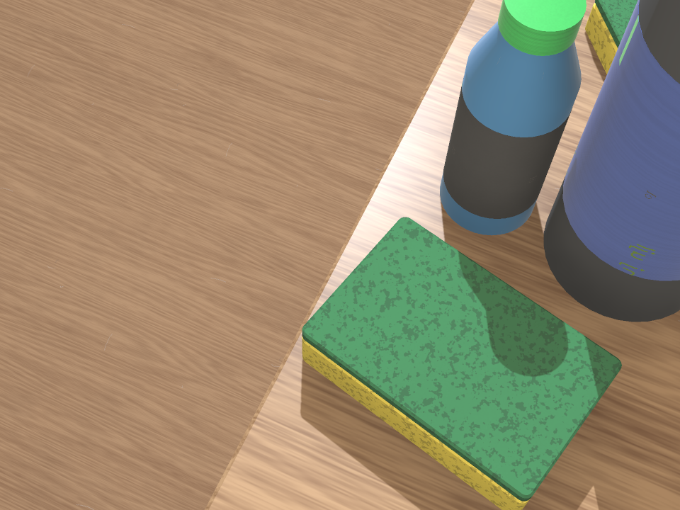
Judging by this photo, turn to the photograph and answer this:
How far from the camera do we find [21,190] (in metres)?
1.540

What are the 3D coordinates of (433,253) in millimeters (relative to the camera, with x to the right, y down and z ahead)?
(40, -1, 417)

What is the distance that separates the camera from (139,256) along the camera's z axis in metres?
1.490

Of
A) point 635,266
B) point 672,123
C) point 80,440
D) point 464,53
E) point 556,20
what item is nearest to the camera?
point 672,123

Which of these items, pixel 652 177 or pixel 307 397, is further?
pixel 307 397

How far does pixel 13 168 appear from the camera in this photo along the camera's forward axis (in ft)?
5.118

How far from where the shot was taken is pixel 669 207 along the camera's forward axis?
0.357 m

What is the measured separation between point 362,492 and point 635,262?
0.145 m

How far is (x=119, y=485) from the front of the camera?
4.322 ft

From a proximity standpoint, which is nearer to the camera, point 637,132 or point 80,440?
point 637,132

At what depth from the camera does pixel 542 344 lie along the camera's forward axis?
39.8 cm

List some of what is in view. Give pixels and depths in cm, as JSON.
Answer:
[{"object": "sponge", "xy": [458, 363], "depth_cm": 39.3}]

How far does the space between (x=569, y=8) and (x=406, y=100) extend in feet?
4.298

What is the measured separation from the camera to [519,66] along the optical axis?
0.365 meters

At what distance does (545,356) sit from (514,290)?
1.25 inches

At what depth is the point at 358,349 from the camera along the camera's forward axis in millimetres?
394

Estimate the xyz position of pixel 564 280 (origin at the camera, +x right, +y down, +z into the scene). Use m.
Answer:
(0.101, 0.011, 0.440)

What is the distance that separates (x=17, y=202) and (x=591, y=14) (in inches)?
47.51
